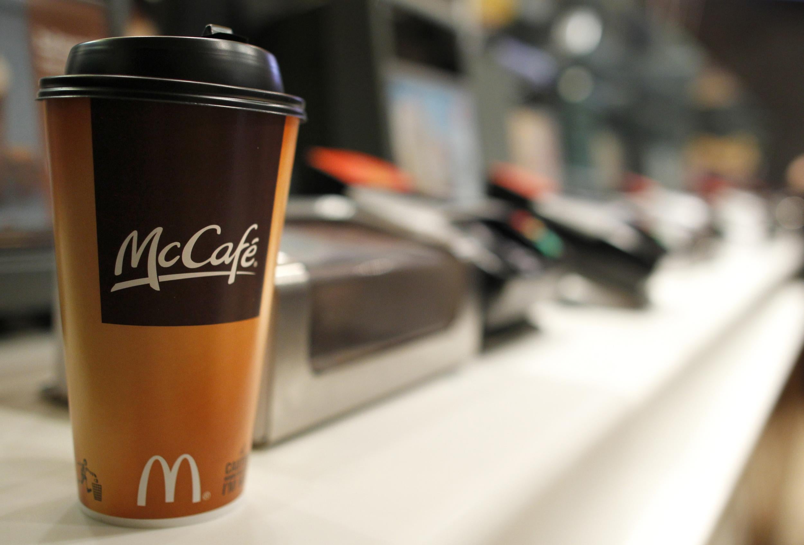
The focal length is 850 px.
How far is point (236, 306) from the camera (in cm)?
30.5
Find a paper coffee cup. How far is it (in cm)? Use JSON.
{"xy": [168, 263], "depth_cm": 28.9}
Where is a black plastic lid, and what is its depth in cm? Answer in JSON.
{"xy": [176, 73], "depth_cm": 27.9}
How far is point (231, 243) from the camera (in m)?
0.297
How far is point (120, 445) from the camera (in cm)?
30.1
